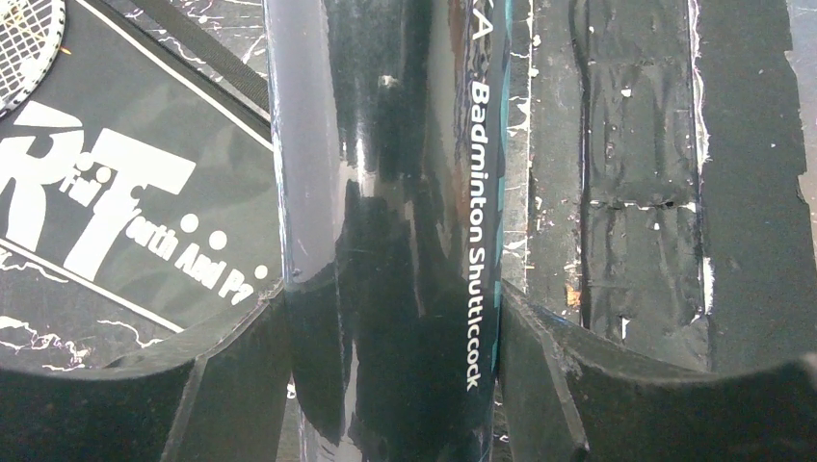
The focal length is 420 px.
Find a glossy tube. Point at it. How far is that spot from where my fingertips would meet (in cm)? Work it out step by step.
Where the fingertips would meet: pixel (394, 284), depth ≈ 14.9 cm
Glossy tube: pixel (389, 66), depth ≈ 9.0 cm
Forward = object depth - fingertip depth = 9.0 - 14.9 = -5.9 cm
Right of the fingertips ≈ 0.0 cm
Down from the fingertips ≈ -5.4 cm
Distance = √(forward² + right² + down²) = √((-5.9)² + 0.0² + (-5.4)²) = 8.0 cm
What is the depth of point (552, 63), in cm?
28.7
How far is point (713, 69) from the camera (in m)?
0.260
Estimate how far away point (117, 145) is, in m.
0.305
